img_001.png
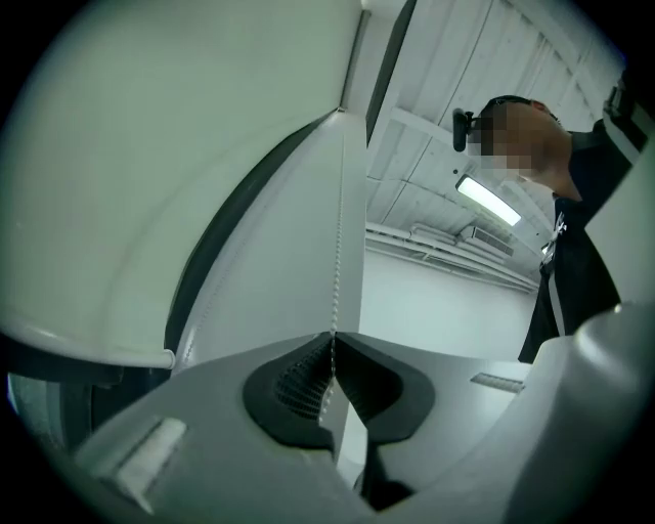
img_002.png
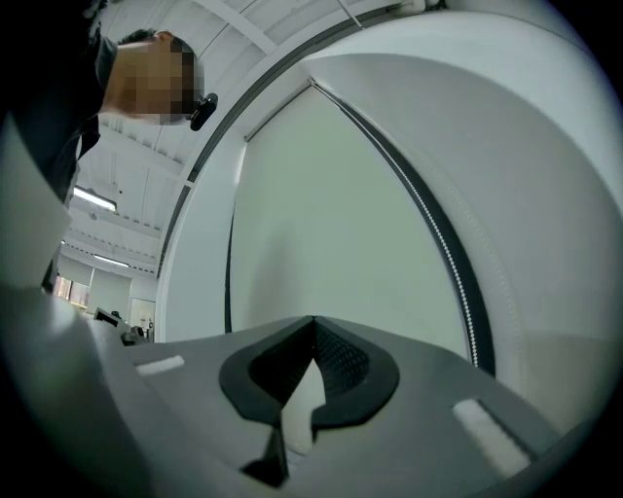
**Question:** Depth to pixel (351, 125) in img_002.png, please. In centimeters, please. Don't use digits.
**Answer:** Forty-two centimetres.

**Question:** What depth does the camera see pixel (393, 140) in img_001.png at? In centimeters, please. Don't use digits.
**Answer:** One hundred twenty centimetres.

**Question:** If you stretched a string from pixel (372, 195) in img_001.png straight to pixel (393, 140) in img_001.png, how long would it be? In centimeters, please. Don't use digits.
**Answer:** Sixty-eight centimetres.

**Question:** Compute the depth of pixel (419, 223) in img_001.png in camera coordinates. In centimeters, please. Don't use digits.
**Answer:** One hundred ninety-three centimetres.

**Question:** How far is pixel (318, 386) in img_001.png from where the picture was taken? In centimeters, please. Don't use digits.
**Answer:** Eight centimetres.

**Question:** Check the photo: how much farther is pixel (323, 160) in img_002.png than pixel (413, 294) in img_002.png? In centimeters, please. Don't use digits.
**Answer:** Twenty-two centimetres.

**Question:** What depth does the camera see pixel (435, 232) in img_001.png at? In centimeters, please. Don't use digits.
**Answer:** One hundred ninety centimetres.

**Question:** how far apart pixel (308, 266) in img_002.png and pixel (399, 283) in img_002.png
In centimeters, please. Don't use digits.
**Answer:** Twenty-two centimetres.

